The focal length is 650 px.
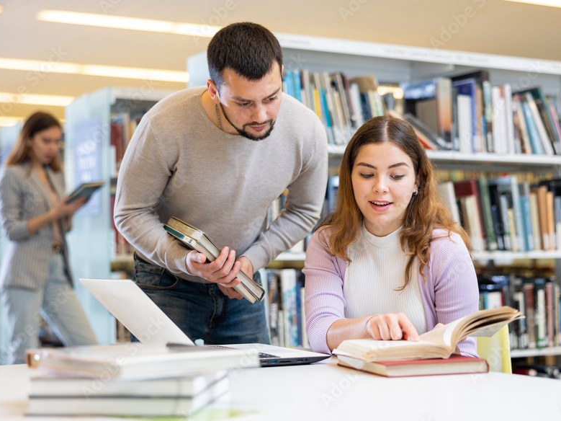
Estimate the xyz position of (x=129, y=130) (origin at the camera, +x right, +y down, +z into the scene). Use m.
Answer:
(-0.75, -0.40, 3.31)

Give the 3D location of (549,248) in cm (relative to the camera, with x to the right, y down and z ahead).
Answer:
(121, 17, 289)

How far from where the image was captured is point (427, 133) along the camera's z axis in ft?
8.99

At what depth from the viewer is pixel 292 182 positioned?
1841 millimetres

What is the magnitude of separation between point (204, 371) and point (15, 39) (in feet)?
19.2

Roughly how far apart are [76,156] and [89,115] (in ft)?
1.04

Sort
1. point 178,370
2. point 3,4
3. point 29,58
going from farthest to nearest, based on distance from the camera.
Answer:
point 29,58, point 3,4, point 178,370

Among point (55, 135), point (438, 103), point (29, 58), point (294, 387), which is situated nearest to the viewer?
point (294, 387)

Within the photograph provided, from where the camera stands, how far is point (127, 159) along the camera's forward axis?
1.67 m

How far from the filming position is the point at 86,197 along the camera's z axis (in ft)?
10.5

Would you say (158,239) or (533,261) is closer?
(158,239)

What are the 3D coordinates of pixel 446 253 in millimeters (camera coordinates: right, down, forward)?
(385, 100, 1502)

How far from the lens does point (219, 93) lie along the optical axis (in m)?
1.55

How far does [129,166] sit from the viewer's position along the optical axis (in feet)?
5.43

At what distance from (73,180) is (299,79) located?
191 cm

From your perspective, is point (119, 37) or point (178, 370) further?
point (119, 37)

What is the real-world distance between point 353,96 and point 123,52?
4.41 meters

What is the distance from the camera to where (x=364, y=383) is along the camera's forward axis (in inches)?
42.7

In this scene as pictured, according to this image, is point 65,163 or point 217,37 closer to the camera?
point 217,37

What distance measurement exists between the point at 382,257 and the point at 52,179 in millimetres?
2382

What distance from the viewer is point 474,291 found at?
1.47 meters

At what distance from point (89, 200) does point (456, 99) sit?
191 cm

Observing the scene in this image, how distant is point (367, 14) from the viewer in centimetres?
530
